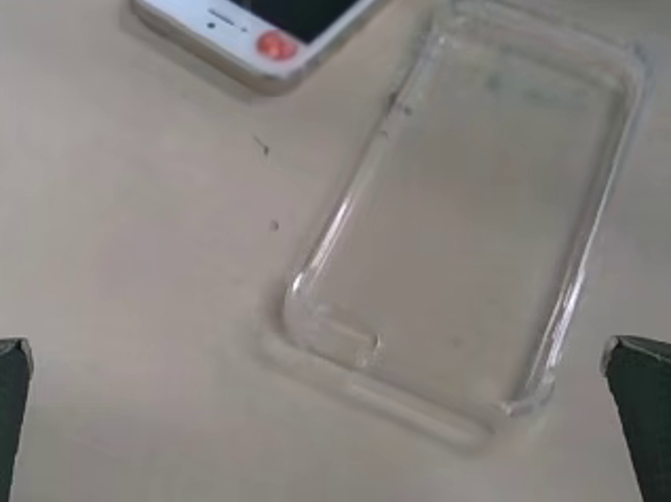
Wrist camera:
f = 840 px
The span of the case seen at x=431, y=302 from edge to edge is 5.7cm.
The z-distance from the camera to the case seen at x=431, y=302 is 18.2cm.
